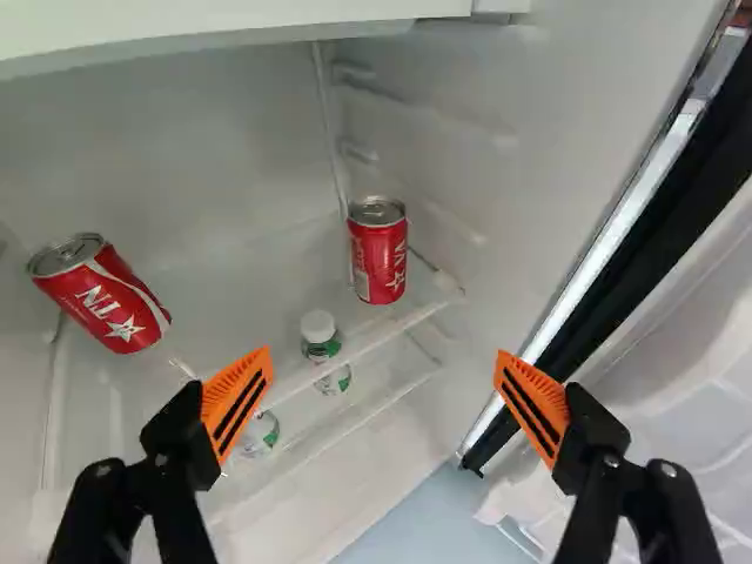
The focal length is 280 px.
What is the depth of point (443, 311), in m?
0.38
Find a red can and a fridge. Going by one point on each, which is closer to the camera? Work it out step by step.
Red can: pixel (82, 273), depth ~ 20.8 cm
Fridge: pixel (209, 138), depth ~ 33.0 cm
Depths: 20.8 < 33.0
Answer: red can
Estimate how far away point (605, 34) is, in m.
0.14
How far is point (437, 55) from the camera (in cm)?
22.1
